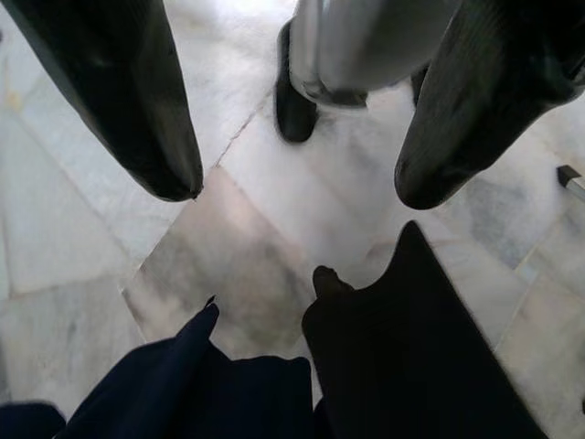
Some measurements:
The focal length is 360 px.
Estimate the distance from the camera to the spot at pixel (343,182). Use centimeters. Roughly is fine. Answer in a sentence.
It's 63 centimetres away.

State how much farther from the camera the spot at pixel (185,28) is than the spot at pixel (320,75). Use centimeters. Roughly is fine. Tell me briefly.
31 centimetres more distance.

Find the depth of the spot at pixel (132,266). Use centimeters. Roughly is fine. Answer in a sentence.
It's roughly 63 centimetres from the lens.

